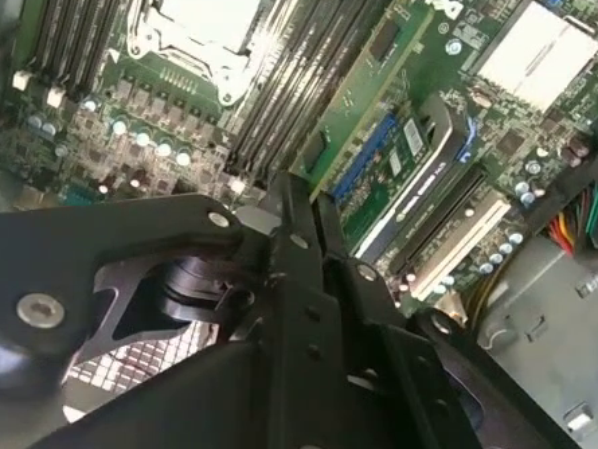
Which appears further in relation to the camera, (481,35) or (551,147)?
(551,147)

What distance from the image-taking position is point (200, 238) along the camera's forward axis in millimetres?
108

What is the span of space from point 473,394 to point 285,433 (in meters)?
0.059

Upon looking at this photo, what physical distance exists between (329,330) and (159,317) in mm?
38

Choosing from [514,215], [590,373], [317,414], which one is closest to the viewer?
[317,414]

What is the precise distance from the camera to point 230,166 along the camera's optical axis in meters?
0.319

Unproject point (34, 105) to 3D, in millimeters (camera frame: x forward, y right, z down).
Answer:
(307, -158, -71)

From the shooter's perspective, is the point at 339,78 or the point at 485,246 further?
the point at 485,246

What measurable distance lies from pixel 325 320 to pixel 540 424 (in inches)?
1.87

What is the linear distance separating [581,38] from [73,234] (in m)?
0.270

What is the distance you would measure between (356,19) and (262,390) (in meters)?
0.239

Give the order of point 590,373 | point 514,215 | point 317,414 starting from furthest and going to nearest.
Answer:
point 514,215 → point 590,373 → point 317,414

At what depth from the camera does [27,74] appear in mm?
283

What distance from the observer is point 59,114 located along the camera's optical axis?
0.310 metres

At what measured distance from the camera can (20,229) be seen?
0.083 meters

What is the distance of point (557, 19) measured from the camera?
0.873 feet

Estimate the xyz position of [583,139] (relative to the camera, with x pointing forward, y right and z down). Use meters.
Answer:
(0.307, 0.159, -0.048)

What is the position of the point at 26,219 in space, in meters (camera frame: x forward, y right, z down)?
(0.086, -0.045, -0.001)

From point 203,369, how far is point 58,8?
263mm

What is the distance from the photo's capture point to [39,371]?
0.222 ft

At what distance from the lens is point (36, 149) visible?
1.063ft

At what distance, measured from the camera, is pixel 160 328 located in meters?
0.108
